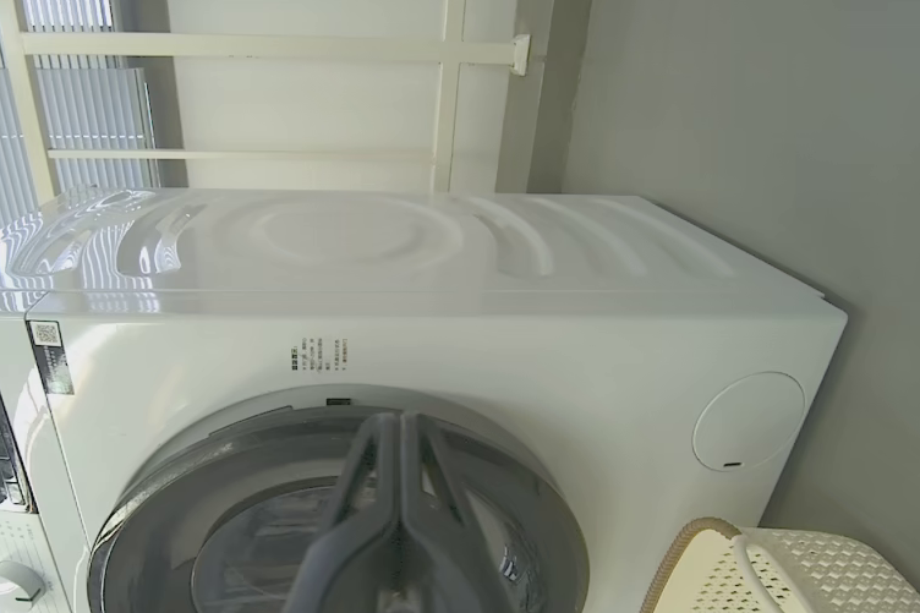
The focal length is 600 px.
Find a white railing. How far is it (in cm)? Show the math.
Position in the image: (448, 52)
Endpoints: (3, 49), (463, 36)
Size in the image = √((463 - 3)² + (49 - 36)²) = 460 px
Real size ≈ 75.9 cm
Distance = focal length · real size / size in the image = 600 · 75.9 / 460 = 99.0 cm
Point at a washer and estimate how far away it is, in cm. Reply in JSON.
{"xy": [154, 349], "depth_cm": 44.0}
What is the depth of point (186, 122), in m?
1.09
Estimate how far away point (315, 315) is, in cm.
44.0
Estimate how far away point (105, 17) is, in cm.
102.2
